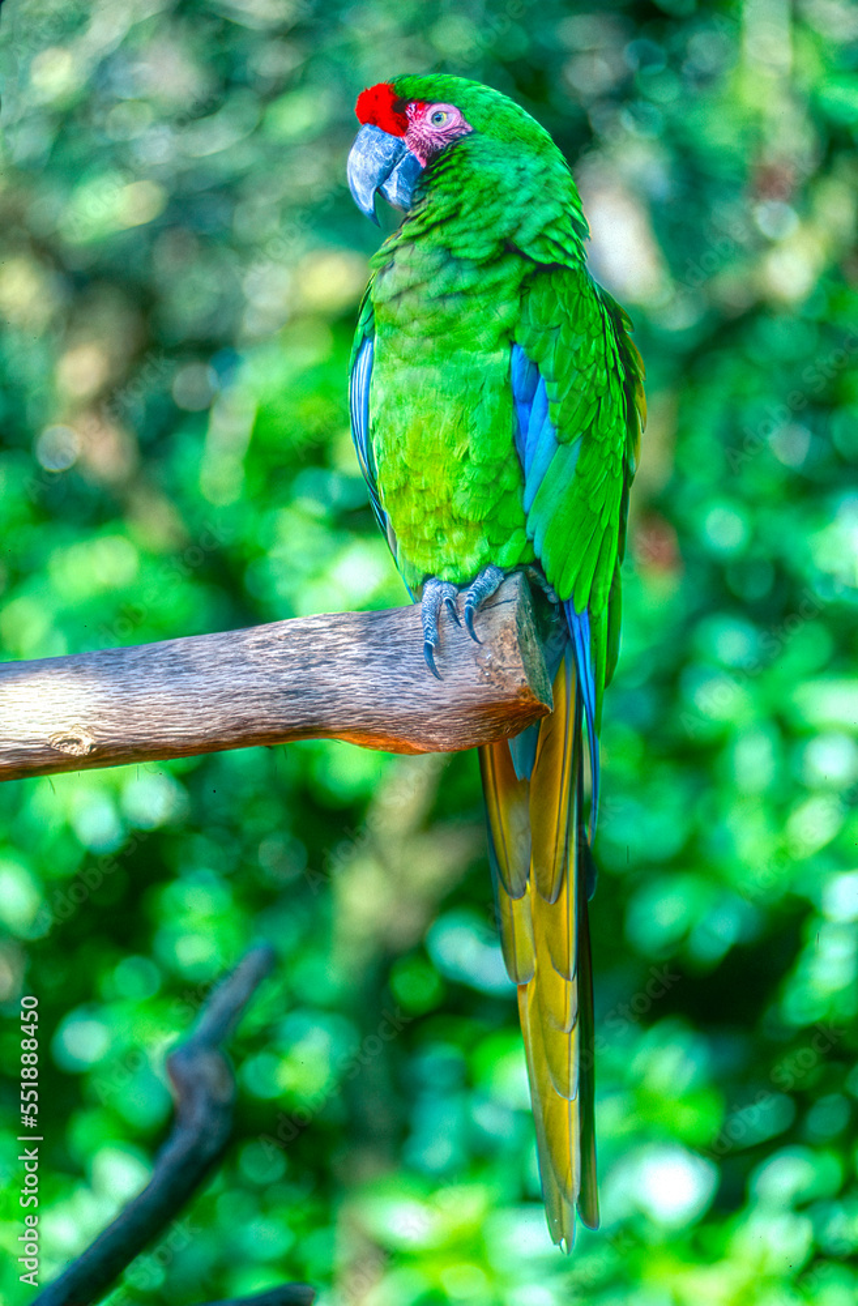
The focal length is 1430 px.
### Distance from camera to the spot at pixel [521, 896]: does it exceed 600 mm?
yes

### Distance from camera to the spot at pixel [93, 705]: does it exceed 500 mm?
yes

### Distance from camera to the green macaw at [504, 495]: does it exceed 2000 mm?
no

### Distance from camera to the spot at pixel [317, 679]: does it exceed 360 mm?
yes

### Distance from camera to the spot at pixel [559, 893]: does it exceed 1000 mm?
no

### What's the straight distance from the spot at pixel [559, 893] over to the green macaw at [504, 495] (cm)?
23.6 cm

